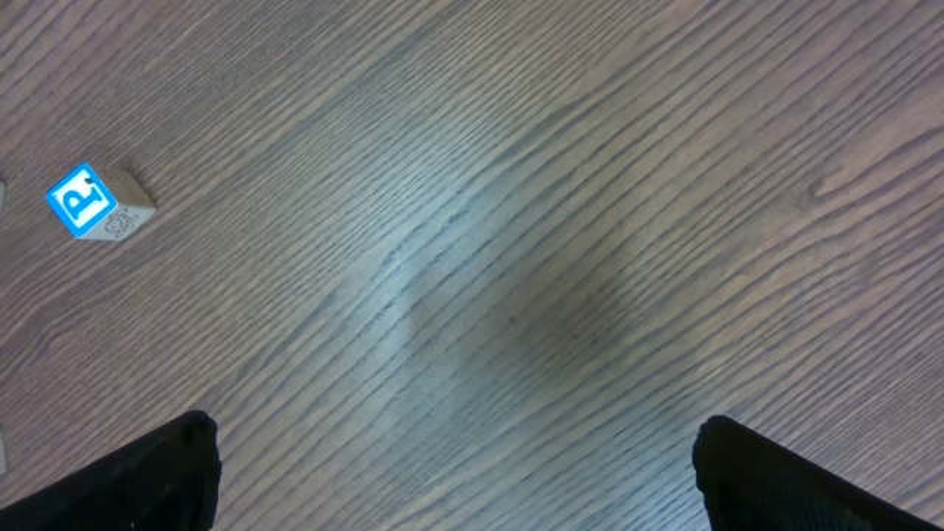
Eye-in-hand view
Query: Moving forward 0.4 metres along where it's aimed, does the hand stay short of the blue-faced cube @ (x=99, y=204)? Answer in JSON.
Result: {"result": false}
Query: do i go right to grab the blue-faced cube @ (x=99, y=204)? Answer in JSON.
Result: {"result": false}
